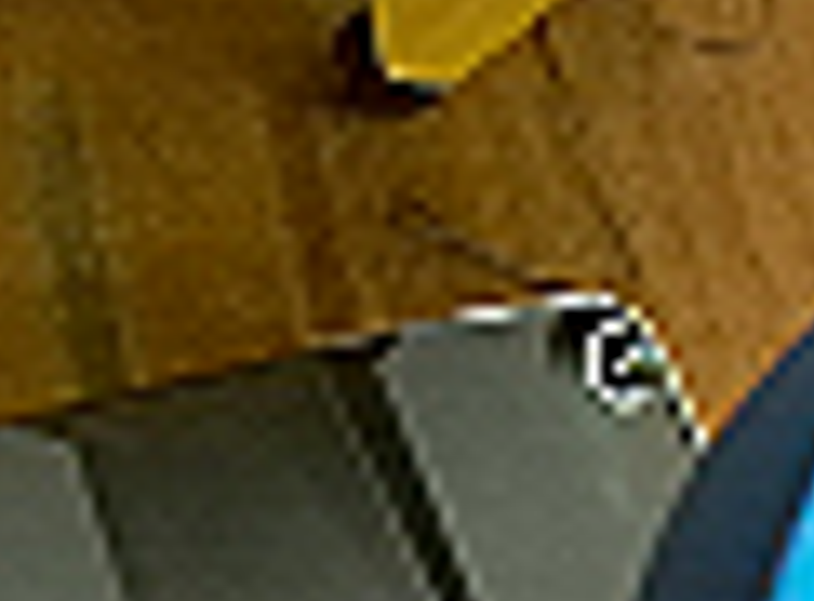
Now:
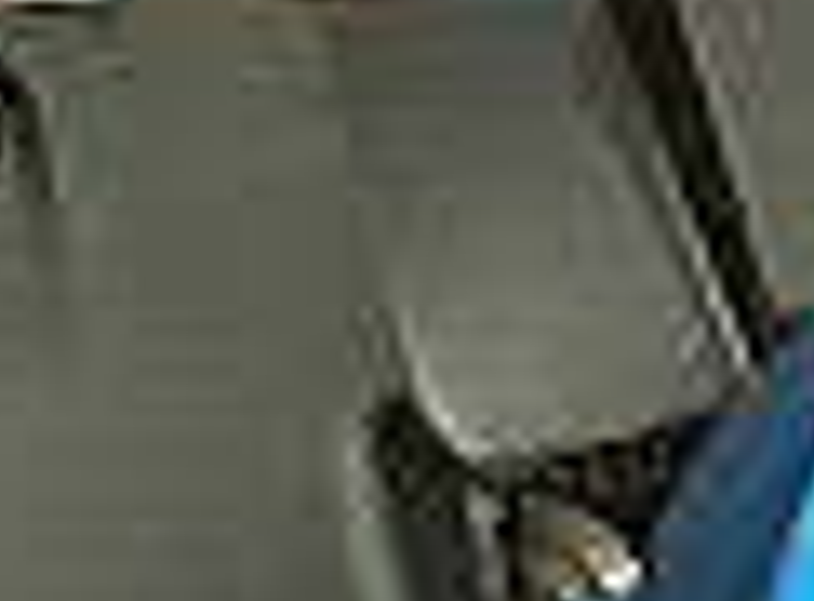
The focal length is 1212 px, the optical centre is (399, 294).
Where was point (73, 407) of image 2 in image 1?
out of view
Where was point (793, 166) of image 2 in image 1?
[494, 510]
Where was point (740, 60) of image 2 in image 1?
[440, 425]
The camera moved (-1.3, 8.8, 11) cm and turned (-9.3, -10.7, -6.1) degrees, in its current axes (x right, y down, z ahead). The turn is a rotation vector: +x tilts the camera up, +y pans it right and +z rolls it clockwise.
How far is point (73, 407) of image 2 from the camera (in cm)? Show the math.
Same point in image 1: out of view, so can't triangulate
Depth by eye ~ 44.8 cm
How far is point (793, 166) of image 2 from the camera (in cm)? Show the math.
Same point in image 1: (494, 510)
Lens distortion: small
With the camera's turn undone = (494, 510) rotated by (9.3, 10.7, 6.1) degrees = (711, 336)
Disparity in y = 336 - 166 = 170 px
Pixels from centre = 336 - 294 = 42 px
Depth = (focal length * move down - pixels from centre * move ahead) / disparity = (1212 * 8.8 - 42 * 11) / 170 = (10665.6 - 462) / 170 = 10203.6 / 170 = 60.0 cm
